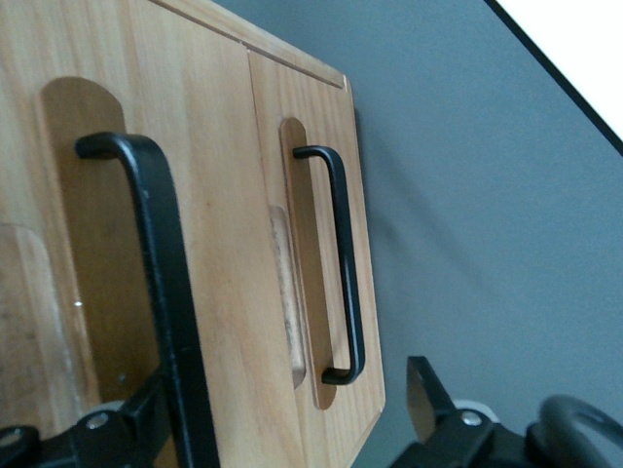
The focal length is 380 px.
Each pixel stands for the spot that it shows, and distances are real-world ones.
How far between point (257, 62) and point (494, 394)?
0.35 meters

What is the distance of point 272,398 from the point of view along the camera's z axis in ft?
0.71

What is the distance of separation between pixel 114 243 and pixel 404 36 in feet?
1.02

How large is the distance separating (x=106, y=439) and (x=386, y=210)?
1.029ft

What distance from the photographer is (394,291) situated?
14.93 inches

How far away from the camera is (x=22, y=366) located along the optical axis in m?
0.11

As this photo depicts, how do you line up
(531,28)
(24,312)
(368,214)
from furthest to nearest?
(368,214)
(531,28)
(24,312)

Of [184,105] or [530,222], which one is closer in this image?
[184,105]

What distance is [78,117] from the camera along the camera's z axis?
12.9cm

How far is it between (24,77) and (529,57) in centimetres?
32.8

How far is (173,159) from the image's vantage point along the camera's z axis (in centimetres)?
16.6

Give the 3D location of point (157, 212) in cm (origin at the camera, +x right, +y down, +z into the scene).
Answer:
(-4.9, -0.7, 11.6)

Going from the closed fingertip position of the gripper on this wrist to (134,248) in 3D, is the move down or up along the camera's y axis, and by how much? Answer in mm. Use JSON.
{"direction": "up", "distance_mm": 48}

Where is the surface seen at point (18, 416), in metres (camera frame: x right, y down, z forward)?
(-0.088, 0.054, 0.110)

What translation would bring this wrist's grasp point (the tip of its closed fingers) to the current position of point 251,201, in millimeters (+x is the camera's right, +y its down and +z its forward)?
(-27, -72, 61)

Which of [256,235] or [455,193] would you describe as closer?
[256,235]

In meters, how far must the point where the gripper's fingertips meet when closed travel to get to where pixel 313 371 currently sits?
0.12

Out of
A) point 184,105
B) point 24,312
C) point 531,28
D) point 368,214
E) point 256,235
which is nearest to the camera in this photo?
point 24,312

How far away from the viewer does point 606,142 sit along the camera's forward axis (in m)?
0.28

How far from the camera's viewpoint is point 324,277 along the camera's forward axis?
285mm

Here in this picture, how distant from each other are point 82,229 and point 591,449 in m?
0.16

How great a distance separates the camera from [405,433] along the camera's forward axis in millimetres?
398

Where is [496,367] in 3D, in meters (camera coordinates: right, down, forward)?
(0.166, 0.122, 0.343)

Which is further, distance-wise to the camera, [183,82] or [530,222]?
[530,222]

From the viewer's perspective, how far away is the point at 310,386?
0.26 m

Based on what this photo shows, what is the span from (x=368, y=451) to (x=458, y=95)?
0.39 m

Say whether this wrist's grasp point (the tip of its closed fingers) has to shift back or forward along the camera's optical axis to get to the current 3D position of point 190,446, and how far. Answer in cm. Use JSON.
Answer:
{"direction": "back", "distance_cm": 3.3}
